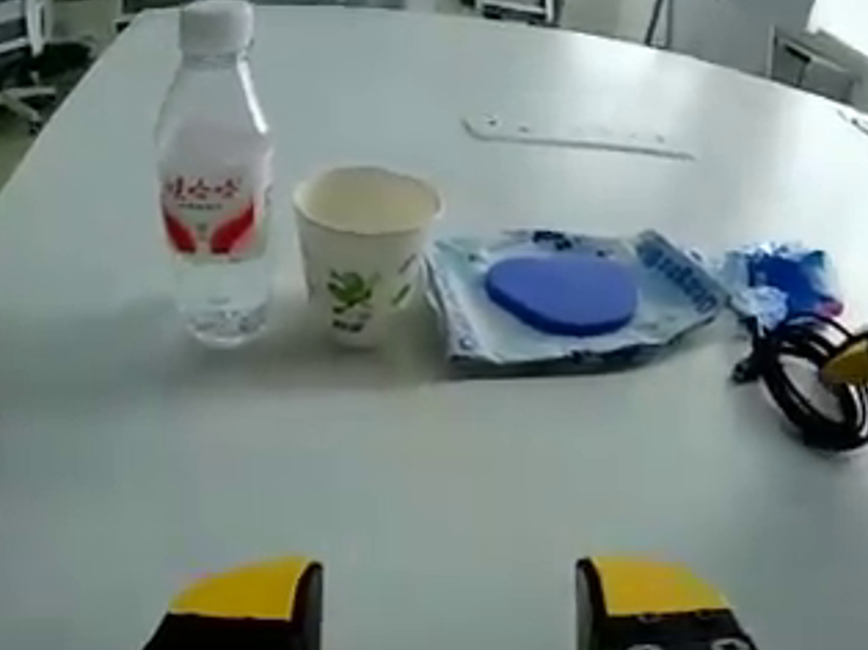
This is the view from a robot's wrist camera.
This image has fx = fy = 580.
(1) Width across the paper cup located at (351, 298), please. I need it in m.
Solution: approximately 0.057 meters
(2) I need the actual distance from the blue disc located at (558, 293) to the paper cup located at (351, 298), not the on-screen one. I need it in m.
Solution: approximately 0.143 meters
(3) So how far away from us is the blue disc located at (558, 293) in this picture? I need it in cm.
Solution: approximately 36.9 centimeters
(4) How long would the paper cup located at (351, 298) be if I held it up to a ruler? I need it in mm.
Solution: approximately 95 millimeters
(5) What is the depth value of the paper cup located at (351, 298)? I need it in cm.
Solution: approximately 28.9 centimeters
